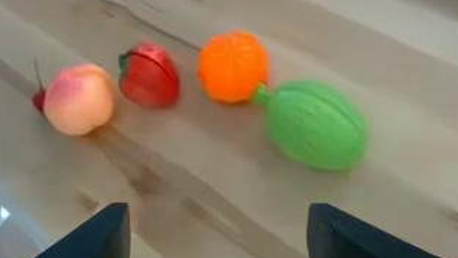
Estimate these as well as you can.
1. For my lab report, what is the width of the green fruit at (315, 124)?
It's about 6.7 centimetres across.
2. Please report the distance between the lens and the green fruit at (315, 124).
Maybe 28.9 centimetres.
